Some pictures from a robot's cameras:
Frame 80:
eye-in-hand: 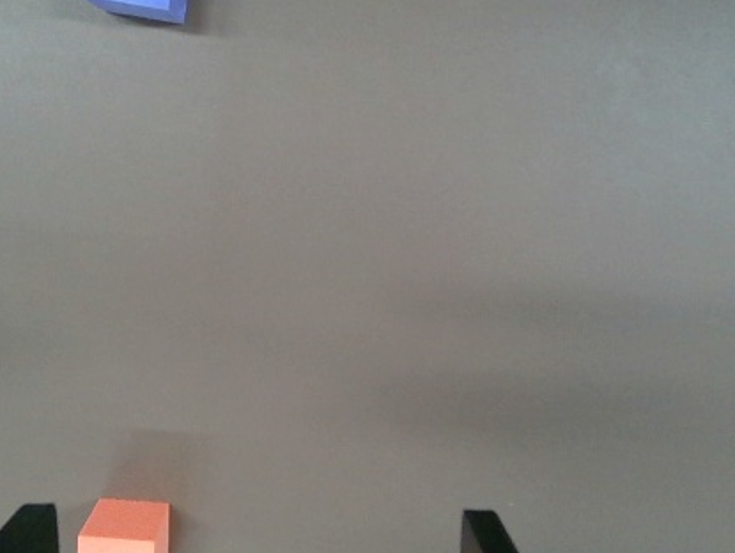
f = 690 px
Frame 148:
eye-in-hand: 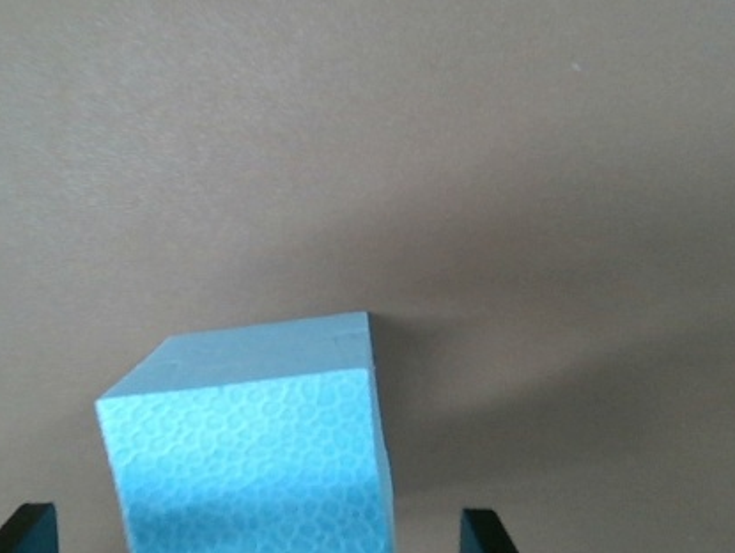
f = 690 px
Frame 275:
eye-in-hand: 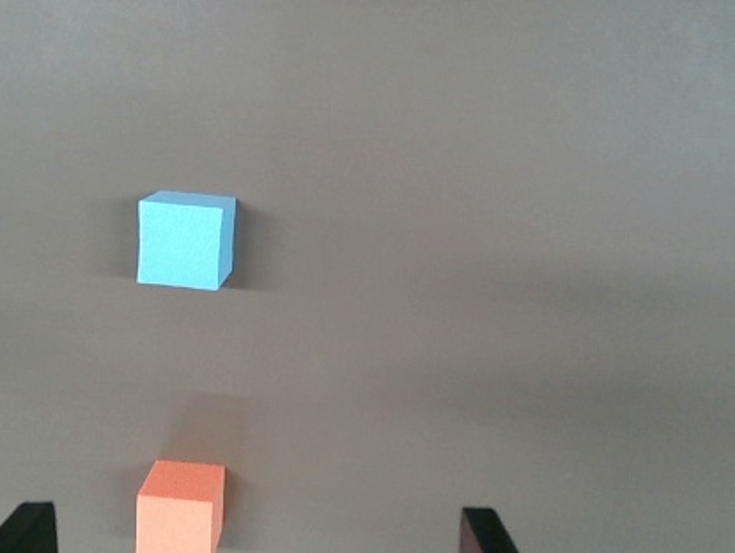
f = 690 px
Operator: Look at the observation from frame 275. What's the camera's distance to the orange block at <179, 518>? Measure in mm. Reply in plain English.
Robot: It's 533 millimeters away.
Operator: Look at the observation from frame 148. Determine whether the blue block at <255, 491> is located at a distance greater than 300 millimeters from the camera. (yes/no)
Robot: No
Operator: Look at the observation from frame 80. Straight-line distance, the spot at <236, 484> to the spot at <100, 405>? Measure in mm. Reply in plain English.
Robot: I'd say 133 millimeters.
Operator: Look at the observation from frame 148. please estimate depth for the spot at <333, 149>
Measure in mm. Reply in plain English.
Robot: About 196 millimeters.
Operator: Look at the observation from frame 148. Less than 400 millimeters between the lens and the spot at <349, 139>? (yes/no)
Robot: Yes
